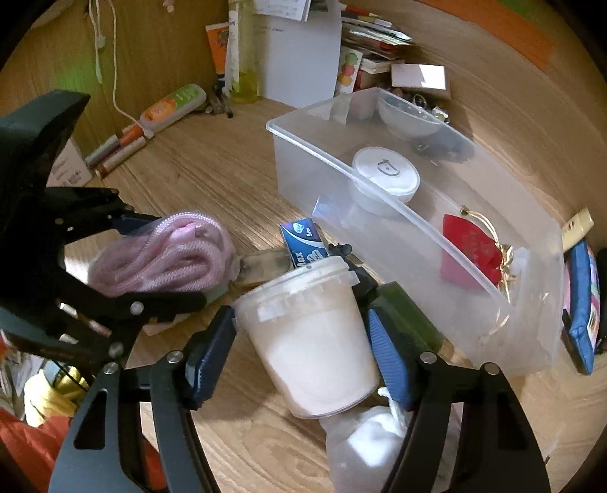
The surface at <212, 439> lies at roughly 4 in from the camera.
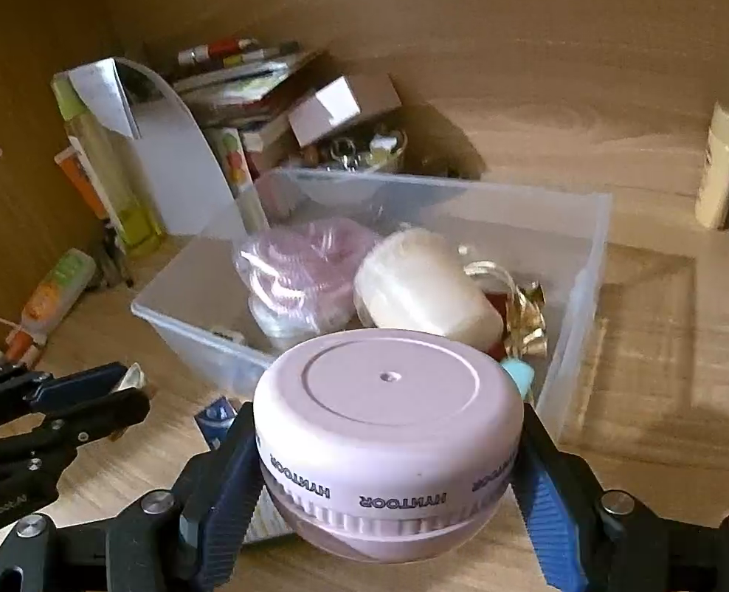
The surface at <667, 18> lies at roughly 9 in from the camera.
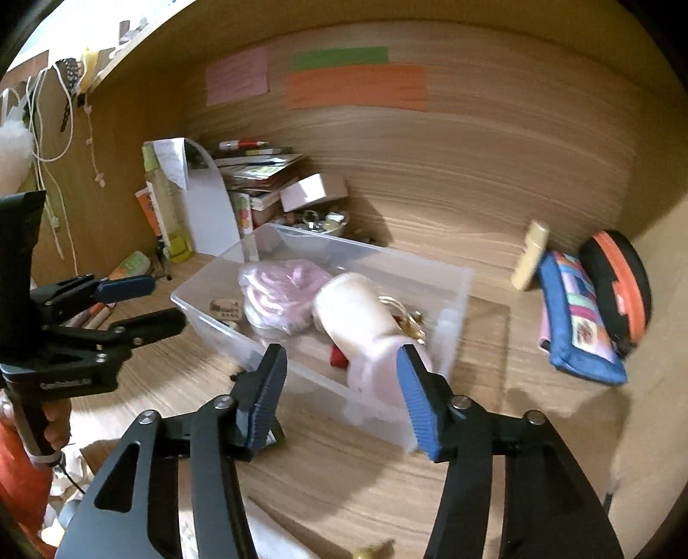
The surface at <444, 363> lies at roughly 6 in from the camera.
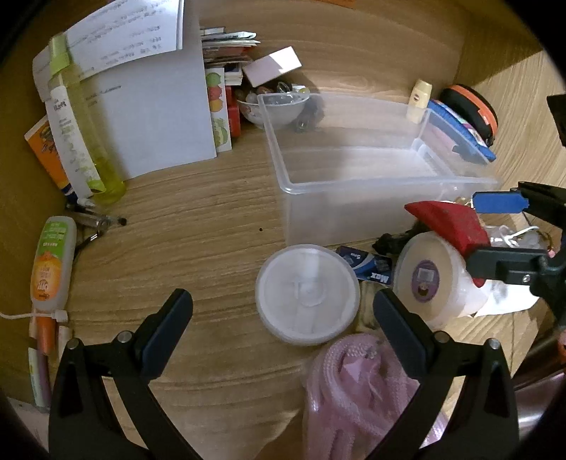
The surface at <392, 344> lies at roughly 3 in from the camera.
